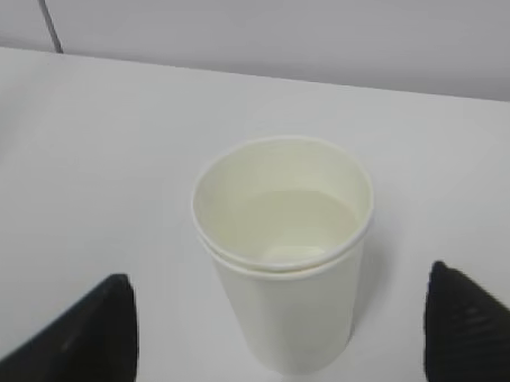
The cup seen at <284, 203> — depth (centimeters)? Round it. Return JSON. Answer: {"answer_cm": 26}
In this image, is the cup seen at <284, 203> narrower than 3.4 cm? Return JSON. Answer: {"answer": false}
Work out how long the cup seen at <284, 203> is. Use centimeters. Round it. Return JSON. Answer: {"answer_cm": 10}
